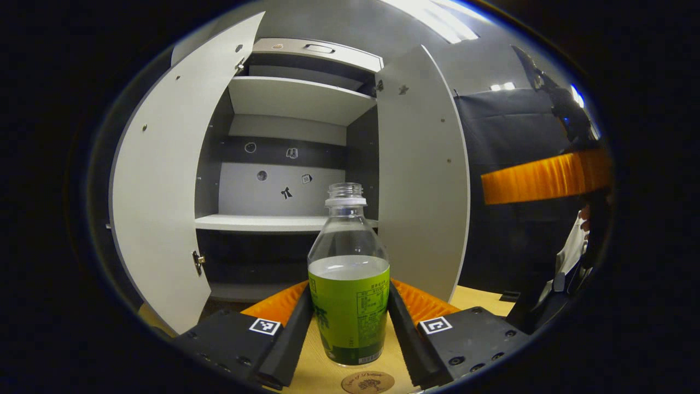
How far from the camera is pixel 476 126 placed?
0.851 metres

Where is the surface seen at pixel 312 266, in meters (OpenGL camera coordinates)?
(-0.025, -0.053, -0.110)

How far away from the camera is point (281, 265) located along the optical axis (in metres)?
0.559

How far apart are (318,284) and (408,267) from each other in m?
0.322

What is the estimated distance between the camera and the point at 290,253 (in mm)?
607

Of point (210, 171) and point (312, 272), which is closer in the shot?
point (312, 272)

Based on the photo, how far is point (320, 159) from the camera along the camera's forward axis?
671 millimetres

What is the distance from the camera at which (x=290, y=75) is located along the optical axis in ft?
1.638

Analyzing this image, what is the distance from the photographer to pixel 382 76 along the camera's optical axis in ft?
1.464

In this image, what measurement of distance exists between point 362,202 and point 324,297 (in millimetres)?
80

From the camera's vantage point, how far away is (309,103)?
51.8 centimetres

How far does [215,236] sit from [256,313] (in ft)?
1.641

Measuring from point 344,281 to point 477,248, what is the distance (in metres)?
1.082

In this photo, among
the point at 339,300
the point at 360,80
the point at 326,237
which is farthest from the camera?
the point at 360,80

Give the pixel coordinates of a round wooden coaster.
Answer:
(367, 382)

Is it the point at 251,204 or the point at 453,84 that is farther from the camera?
the point at 453,84

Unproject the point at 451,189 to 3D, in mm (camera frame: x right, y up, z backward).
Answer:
(186, 20, -277)

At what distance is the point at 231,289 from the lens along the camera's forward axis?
0.322 m
